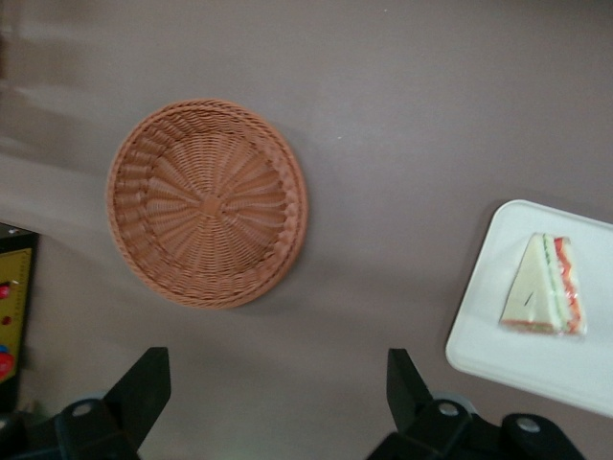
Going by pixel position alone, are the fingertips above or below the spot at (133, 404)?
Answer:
In the picture, the fingertips are above the spot at (133, 404).
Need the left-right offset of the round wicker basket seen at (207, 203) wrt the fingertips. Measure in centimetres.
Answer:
It comes to 13.9 centimetres left.
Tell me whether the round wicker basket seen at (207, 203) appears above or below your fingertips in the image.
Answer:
In the image, the round wicker basket seen at (207, 203) is above the fingertips.
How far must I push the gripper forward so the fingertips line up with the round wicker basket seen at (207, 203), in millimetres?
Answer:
409 millimetres in the pointing direction.
